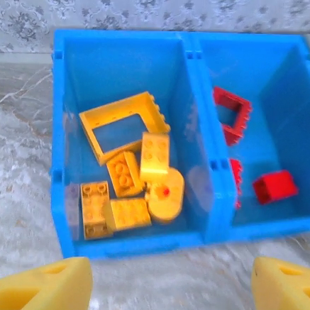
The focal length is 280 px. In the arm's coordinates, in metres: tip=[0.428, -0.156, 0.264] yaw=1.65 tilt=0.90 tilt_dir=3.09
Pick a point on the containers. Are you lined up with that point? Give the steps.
Containers: at (136, 245)
Spot straight below the gripper: (136, 290)
Offset right in the picture ≈ -0.005 m
Offset up in the picture ≈ 0.040 m
Picture right, in the arm's axes = (cos(yaw), sin(yaw)) = (cos(1.65), sin(1.65)) = (-0.079, 0.997)
Picture up, in the arm's axes = (-sin(yaw), cos(yaw)) = (-0.997, -0.079)
Move = offset right × picture right + offset up × picture up = -0.005 × (-0.079, 0.997) + 0.040 × (-0.997, -0.079) = (-0.039, -0.008) m
Target = tip + move = (0.428, -0.156) + (-0.039, -0.008) = (0.389, -0.164) m
Distance to move = √((-0.039)² + (-0.008)²) = 0.040 m
Lined up (within 0.02 m)? 0.040 ≥ 0.02, so no
